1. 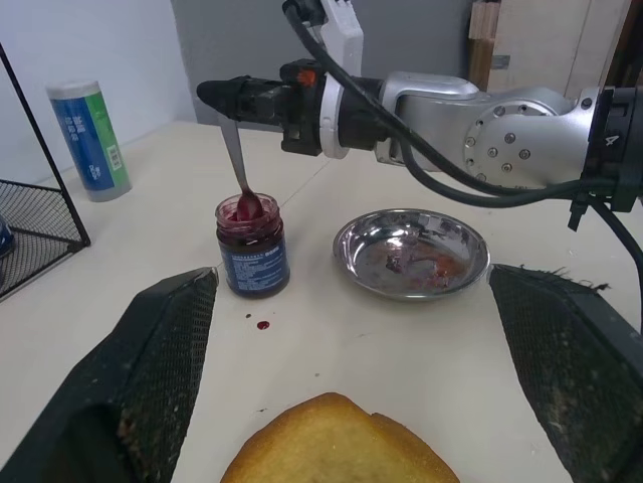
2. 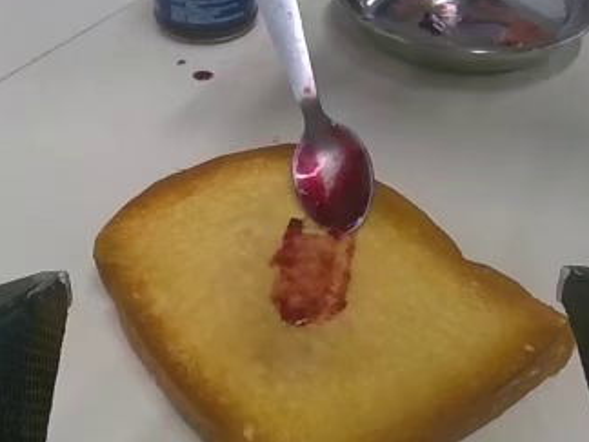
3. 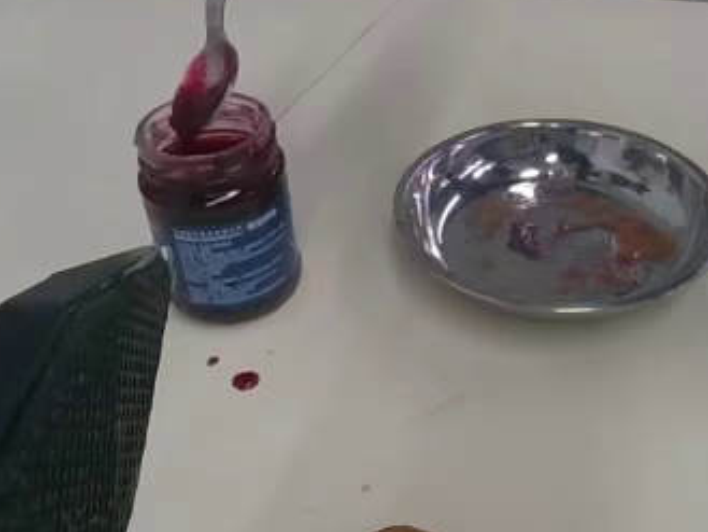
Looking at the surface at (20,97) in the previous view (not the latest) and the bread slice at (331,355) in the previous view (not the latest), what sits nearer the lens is the bread slice at (331,355) in the previous view (not the latest).
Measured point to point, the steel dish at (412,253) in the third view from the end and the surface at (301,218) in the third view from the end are 5.4 inches apart.
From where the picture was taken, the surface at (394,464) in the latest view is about 11.4 inches away.
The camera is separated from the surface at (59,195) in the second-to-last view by 11.3 inches.
